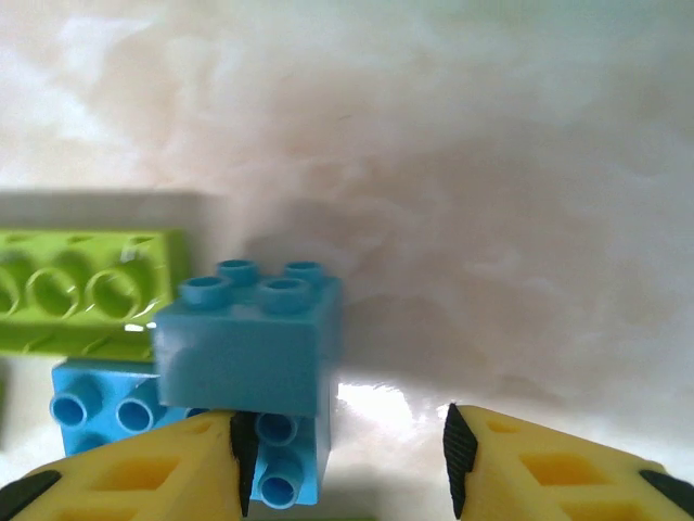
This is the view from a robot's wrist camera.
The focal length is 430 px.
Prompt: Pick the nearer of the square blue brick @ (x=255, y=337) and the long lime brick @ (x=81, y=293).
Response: square blue brick

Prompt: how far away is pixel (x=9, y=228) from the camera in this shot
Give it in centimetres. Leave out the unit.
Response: 11.4

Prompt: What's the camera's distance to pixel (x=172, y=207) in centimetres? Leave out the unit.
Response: 10.7

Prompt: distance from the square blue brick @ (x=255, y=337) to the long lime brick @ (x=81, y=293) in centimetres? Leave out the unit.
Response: 5.5

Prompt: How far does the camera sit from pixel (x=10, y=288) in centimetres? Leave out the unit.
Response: 10.5

